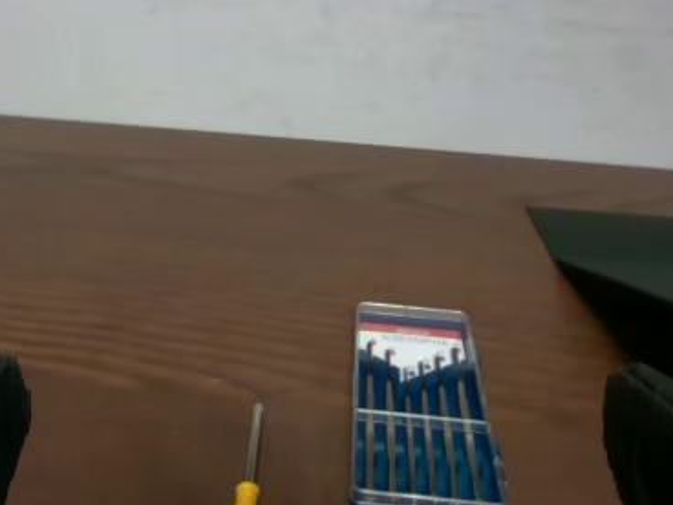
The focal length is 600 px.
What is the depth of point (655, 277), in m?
0.40
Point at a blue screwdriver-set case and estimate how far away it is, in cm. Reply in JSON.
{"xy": [427, 456], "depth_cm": 28.0}
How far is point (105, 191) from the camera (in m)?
0.52
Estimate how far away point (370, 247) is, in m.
0.46
